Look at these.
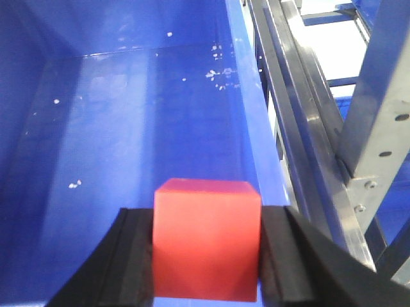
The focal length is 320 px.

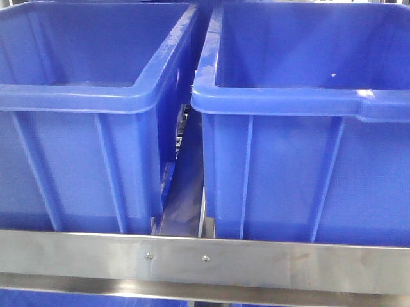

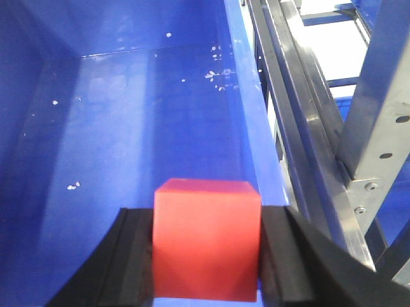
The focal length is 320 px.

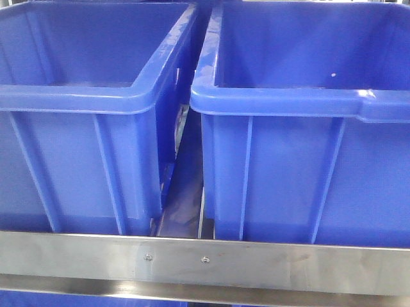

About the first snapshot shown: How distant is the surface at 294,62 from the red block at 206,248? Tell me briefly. Just about 49.0 centimeters.
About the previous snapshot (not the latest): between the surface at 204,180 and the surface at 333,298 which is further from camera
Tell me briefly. My answer is the surface at 204,180.
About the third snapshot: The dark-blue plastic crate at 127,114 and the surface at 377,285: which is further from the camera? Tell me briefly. The dark-blue plastic crate at 127,114 is farther.
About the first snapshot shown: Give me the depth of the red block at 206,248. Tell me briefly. It's about 9.8 centimeters away.
